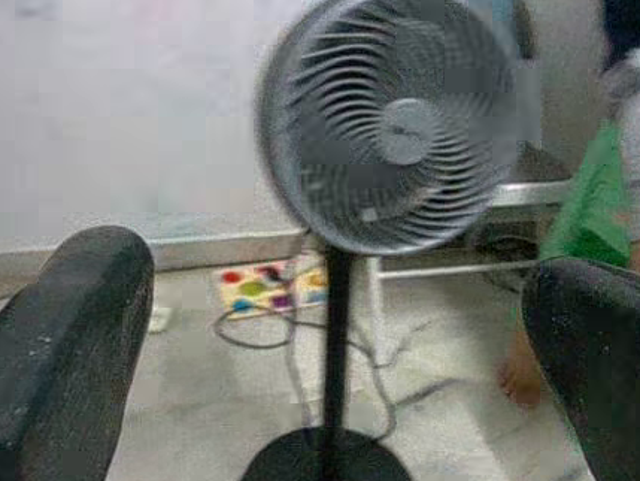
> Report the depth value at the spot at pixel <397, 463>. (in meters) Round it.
roughly 0.98 m
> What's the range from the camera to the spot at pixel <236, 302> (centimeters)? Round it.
roughly 135 cm
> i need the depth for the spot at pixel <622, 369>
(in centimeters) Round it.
roughly 8 cm
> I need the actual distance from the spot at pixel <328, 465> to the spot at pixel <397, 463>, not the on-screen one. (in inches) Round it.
roughly 6 in
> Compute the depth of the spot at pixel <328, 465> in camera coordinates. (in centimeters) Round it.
roughly 87 cm
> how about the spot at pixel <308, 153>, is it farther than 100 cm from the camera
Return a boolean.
false
